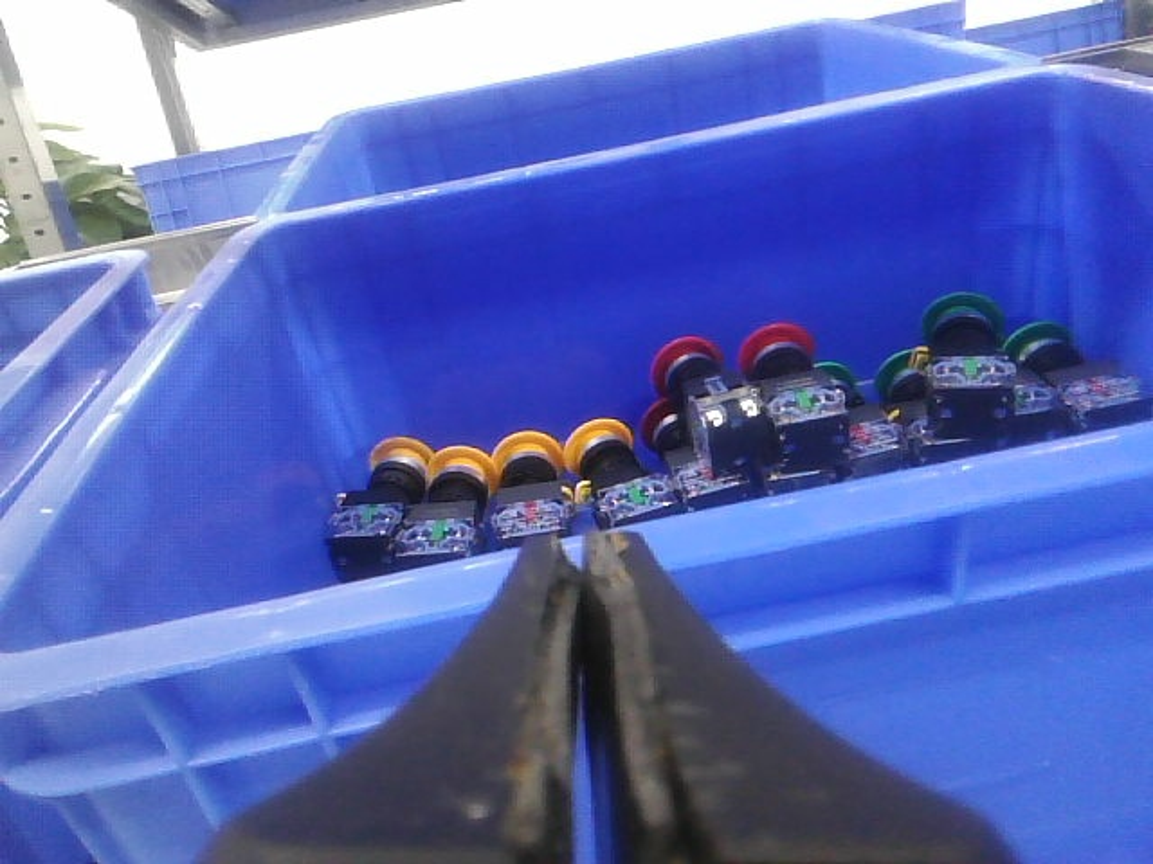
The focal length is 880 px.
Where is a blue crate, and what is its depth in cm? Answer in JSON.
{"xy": [426, 143], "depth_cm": 75.1}
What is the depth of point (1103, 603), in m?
0.191
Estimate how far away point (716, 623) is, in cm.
18.7
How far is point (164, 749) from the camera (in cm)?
18.6
